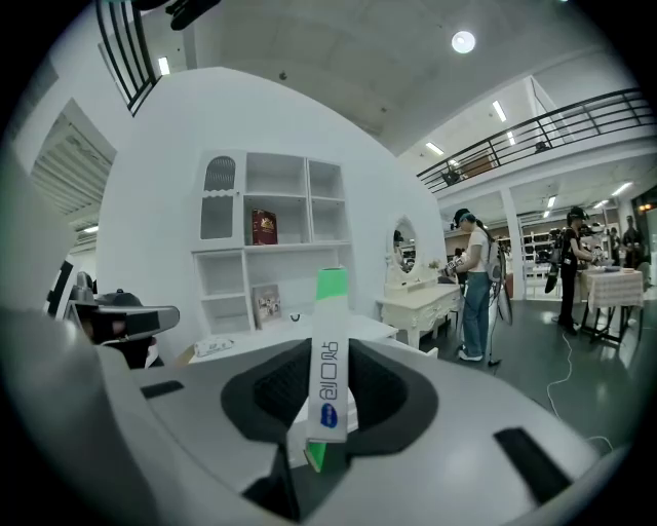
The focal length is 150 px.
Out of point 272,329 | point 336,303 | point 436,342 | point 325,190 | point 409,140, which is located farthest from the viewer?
point 409,140

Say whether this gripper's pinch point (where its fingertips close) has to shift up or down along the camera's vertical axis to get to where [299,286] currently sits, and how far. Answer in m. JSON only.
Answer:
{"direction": "down", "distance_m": 0.131}

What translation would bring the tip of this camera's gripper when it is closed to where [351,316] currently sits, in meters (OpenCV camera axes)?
(0.153, 0.336, 0.960)

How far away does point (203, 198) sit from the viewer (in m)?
0.712

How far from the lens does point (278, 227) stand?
1.119 meters

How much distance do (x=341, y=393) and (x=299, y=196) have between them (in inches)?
41.18

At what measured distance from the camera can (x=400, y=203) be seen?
5.719 feet

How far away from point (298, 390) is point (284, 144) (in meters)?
1.593

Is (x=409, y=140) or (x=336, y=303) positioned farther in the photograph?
(x=409, y=140)

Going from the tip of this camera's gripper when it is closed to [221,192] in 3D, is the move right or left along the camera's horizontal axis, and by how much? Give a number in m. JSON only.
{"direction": "left", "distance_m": 0.634}

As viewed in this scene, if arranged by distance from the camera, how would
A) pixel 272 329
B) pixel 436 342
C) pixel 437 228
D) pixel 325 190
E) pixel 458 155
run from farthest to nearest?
pixel 458 155 > pixel 437 228 > pixel 436 342 > pixel 325 190 > pixel 272 329

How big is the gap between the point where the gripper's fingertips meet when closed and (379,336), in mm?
731

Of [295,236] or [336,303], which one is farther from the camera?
[295,236]

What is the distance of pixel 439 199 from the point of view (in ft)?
12.570

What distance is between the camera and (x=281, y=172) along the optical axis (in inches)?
43.18

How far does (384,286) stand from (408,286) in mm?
254

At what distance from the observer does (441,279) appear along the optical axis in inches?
76.48

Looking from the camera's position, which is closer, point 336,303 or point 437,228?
point 336,303

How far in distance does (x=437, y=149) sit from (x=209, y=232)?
6.857 m

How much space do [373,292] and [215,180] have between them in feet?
5.065

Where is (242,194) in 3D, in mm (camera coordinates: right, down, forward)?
(-523, -402, 806)

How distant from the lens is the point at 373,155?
1621mm

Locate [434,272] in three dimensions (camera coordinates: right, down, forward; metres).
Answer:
(1.351, 0.134, 1.802)

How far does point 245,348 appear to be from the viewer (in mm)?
661

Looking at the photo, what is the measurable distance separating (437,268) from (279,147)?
2193 millimetres

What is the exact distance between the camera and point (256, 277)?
1048 millimetres

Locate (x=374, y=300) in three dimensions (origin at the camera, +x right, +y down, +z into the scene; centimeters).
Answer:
(42.5, 37.5, 147.4)
